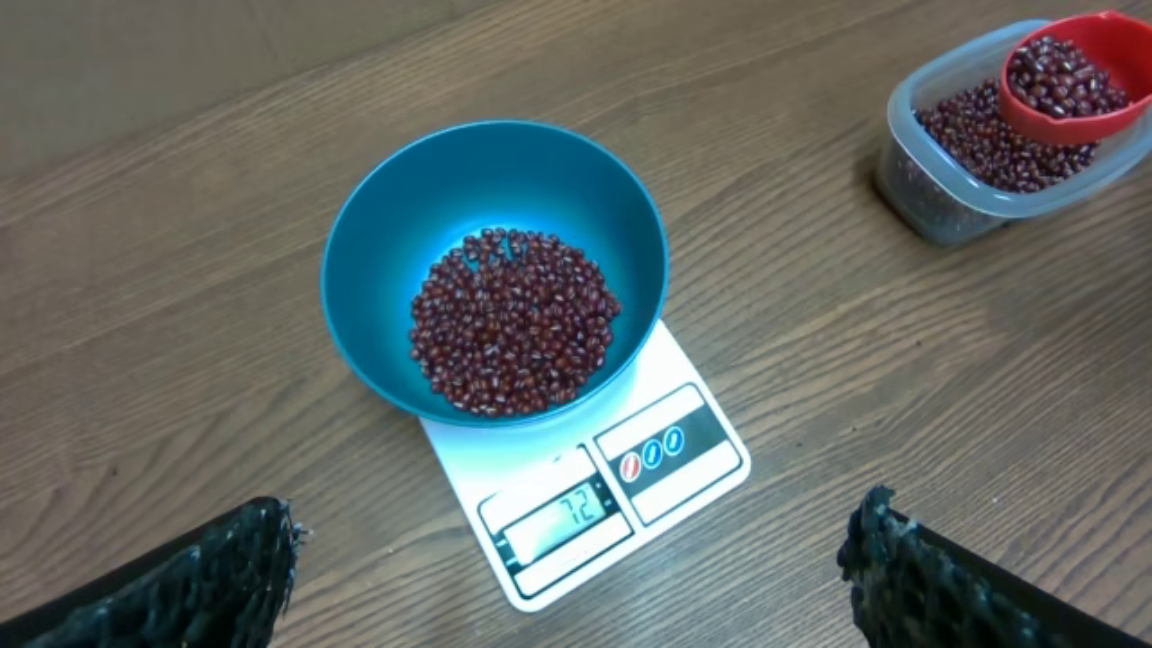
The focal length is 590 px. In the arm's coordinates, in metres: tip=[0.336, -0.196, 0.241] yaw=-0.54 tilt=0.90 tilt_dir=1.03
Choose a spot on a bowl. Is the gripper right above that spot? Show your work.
Bowl: at (369, 270)
Going straight down, the gripper lands at: (572, 582)
Gap right in the picture: about -0.109 m
Gap up in the picture: about 0.149 m
Picture right, in the arm's axes = (cos(yaw), sin(yaw)) = (cos(-0.54), sin(-0.54)) = (0.858, -0.514)
Picture up, in the arm's axes = (-sin(yaw), cos(yaw)) = (0.514, 0.858)
Move = gap right * picture right + gap up * picture up = -0.109 * (0.858, -0.514) + 0.149 * (0.514, 0.858) = (-0.017, 0.184) m
Goal = tip + move = (0.336, -0.196) + (-0.017, 0.184) = (0.319, -0.012) m
Length of the move = sqrt((-0.017)^2 + 0.184^2) = 0.185 m
Lined up (within 0.02 m)? 0.185 >= 0.02, so no
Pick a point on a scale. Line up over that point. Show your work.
Scale: at (683, 450)
Going straight down, the gripper lands at: (572, 582)
Gap right in the picture: about 0.062 m
Gap up in the picture: about 0.068 m
Picture right, in the arm's axes = (cos(yaw), sin(yaw)) = (cos(-0.54), sin(-0.54)) = (0.858, -0.514)
Picture up, in the arm's axes = (-sin(yaw), cos(yaw)) = (0.514, 0.858)
Move = gap right * picture right + gap up * picture up = 0.062 * (0.858, -0.514) + 0.068 * (0.514, 0.858) = (0.088, 0.026) m
Goal = tip + move = (0.336, -0.196) + (0.088, 0.026) = (0.424, -0.170) m
Length of the move = sqrt(0.088^2 + 0.026^2) = 0.092 m
Lined up to begin with (within 0.02 m)? 0.092 >= 0.02, so no
